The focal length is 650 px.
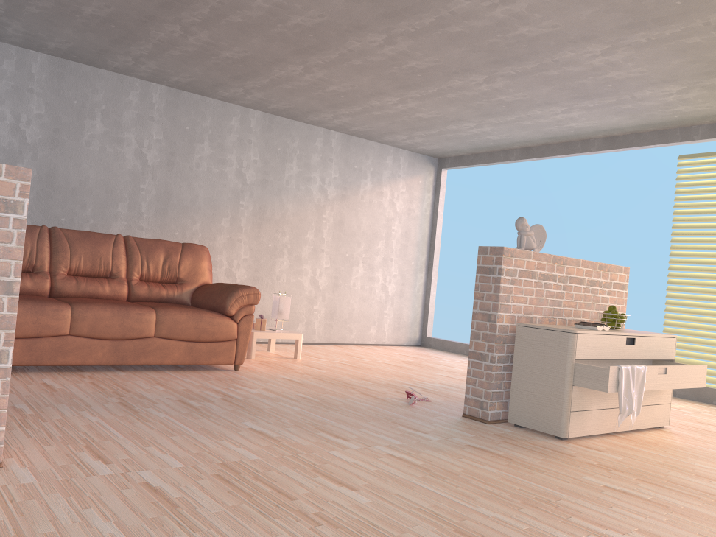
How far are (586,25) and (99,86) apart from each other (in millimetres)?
4221

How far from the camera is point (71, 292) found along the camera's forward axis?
4.77 m

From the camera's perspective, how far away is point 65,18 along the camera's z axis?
4.75 metres

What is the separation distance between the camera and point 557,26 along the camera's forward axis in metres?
4.07

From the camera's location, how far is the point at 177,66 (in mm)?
5664

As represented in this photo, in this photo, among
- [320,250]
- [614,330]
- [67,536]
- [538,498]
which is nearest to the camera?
[67,536]

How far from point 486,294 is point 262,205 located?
364cm

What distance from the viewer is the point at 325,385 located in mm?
4700

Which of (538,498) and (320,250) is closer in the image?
(538,498)

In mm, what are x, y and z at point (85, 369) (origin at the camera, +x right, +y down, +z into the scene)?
(-1850, 684, 4440)

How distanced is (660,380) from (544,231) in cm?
112

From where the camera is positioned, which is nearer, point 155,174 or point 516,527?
point 516,527

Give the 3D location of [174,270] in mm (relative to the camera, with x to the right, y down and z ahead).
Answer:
(-1500, 18, 5364)

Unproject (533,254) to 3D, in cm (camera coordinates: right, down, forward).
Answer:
(109, -9, 406)

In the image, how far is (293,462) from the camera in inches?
106

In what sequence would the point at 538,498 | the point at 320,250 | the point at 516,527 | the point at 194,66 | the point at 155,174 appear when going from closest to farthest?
the point at 516,527 → the point at 538,498 → the point at 194,66 → the point at 155,174 → the point at 320,250

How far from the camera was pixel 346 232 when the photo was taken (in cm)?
771

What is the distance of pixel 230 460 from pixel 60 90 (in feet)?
14.5

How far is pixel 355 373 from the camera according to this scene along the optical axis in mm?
5438

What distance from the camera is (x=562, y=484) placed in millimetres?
2738

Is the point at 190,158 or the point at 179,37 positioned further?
the point at 190,158

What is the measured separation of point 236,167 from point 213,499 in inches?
198

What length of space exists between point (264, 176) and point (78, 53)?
216cm
